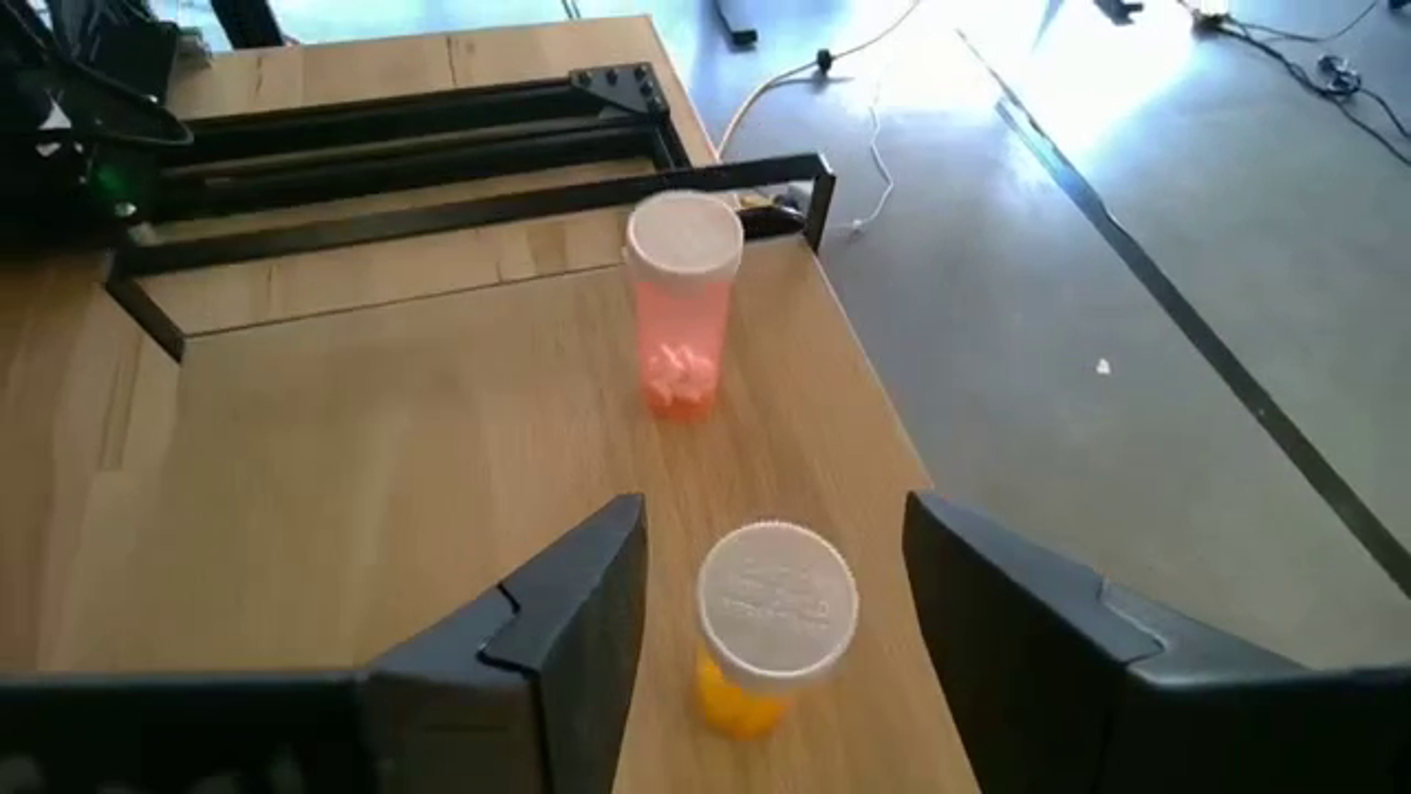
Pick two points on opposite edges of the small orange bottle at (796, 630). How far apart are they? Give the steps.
Physical size ≈ 2.4 cm
Opposite edges: (701, 628), (853, 632)
Apparent size = √((853 − 701)² + (632 − 628)²) = 152 px
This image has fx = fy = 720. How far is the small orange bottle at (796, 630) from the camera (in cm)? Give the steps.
Depth = focal length × physical size ÷ apparent size = 720 × 2.4 ÷ 152 = 11.4 cm
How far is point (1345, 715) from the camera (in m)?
0.041
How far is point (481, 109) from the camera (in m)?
0.489
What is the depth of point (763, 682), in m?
0.109
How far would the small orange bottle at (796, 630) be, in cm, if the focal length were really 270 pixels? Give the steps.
Depth = focal length × physical size ÷ apparent size = 270 × 2.4 ÷ 152 = 4.3 cm
